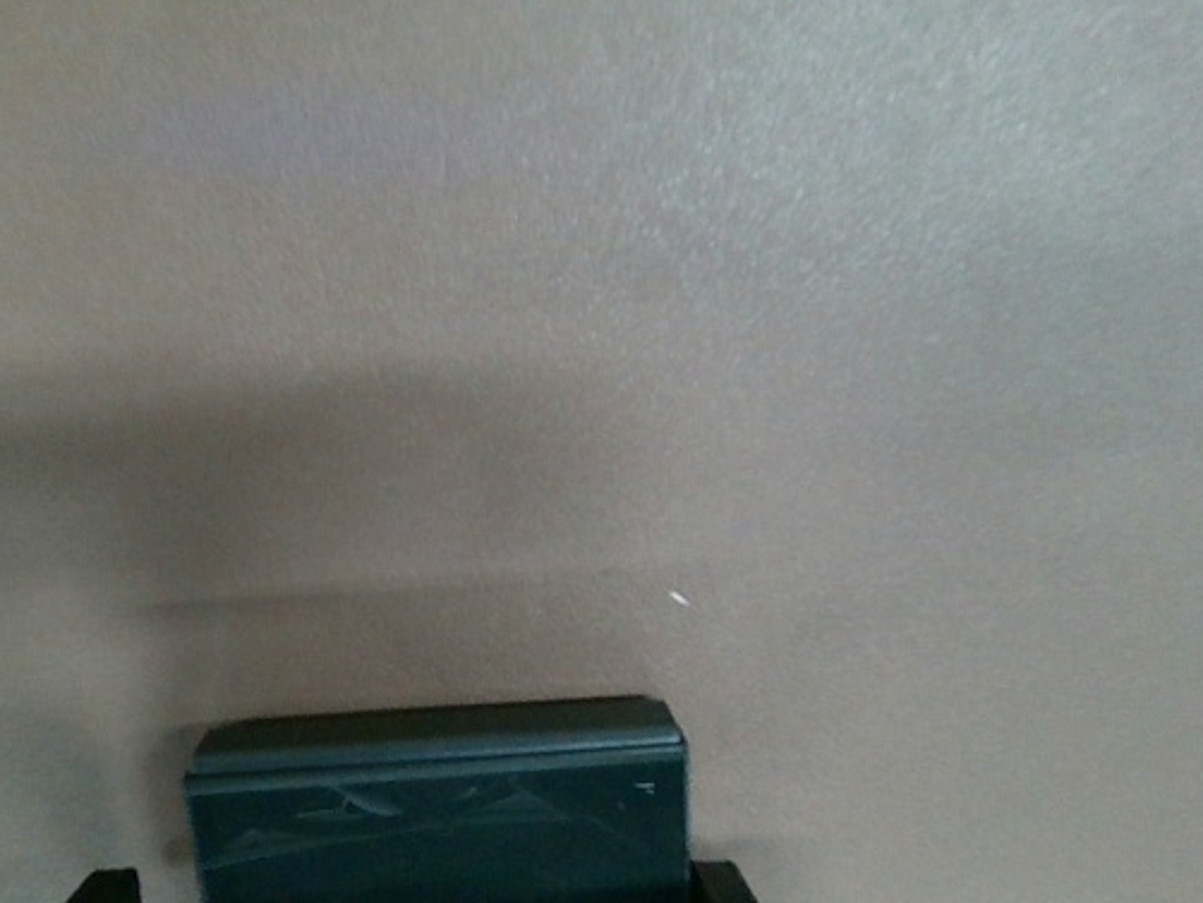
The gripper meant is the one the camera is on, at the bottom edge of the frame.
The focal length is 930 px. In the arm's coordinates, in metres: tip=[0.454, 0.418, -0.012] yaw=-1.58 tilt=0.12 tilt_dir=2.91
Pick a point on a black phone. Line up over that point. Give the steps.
Black phone: at (437, 889)
Where the gripper would land: (416, 882)
Offset right in the image: about 0.006 m
Offset up in the image: about 0.017 m
Image right, in the arm's axes = (cos(yaw), sin(yaw)) = (cos(-1.58), sin(-1.58)) = (-0.009, -1.000)
Image up, in the arm's axes = (-sin(yaw), cos(yaw)) = (1.000, -0.009)
Move = offset right * image right + offset up * image up = 0.006 * (-0.009, -1.000) + 0.017 * (1.000, -0.009) = (0.017, -0.006) m
Goal = tip + move = (0.454, 0.418) + (0.017, -0.006) = (0.471, 0.412) m
Length of the move = sqrt(0.017^2 + (-0.006)^2) = 0.018 m
Already lined up (within 0.02 m)? 0.018 < 0.02, so yes
